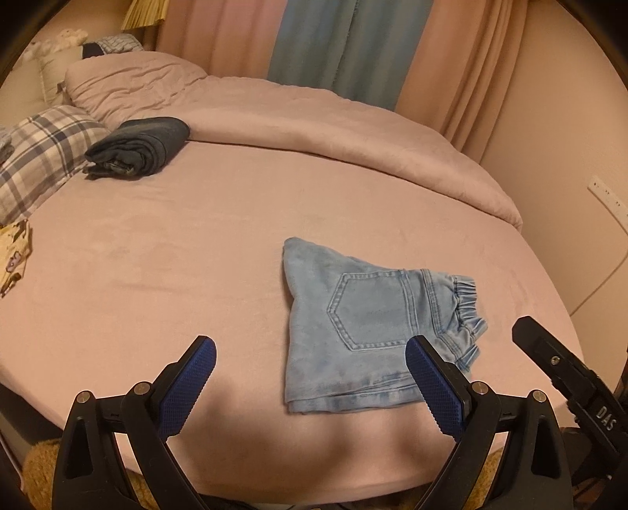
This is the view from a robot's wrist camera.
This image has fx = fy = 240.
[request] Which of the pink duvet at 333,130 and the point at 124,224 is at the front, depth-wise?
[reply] The point at 124,224.
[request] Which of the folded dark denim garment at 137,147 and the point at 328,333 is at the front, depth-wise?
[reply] The point at 328,333.
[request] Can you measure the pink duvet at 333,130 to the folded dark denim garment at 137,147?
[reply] 49 centimeters.
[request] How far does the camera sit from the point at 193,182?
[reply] 40 centimeters.
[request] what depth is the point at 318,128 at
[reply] 57 centimeters.
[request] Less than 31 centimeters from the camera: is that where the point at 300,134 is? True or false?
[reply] False.
